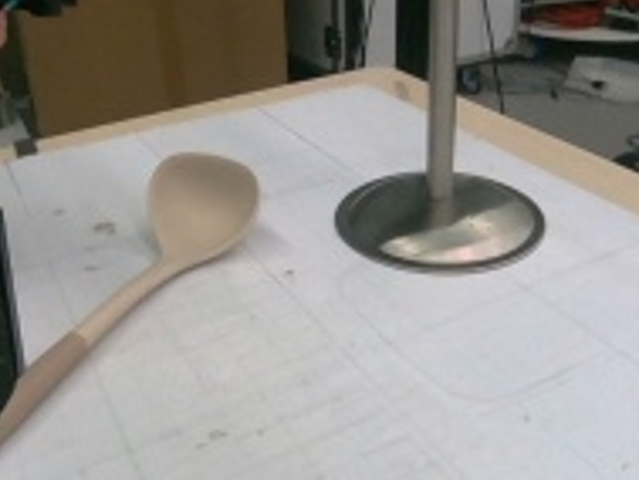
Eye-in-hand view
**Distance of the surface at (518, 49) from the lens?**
315.3 centimeters

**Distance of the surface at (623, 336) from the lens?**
40.4 centimeters

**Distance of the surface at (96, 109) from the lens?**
215.9 centimeters

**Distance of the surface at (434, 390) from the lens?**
37.6 centimeters

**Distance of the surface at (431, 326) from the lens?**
42.2 centimeters

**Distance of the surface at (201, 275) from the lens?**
48.1 centimeters

